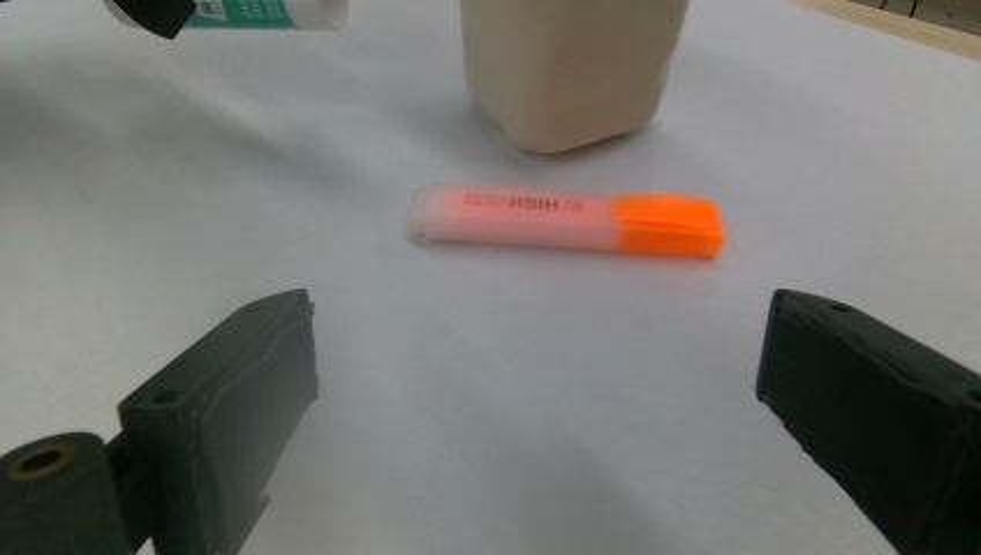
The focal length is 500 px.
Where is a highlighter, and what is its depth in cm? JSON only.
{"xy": [632, 225], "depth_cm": 19.0}
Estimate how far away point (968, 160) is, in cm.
23.3
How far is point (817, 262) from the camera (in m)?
0.193
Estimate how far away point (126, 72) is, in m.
0.301
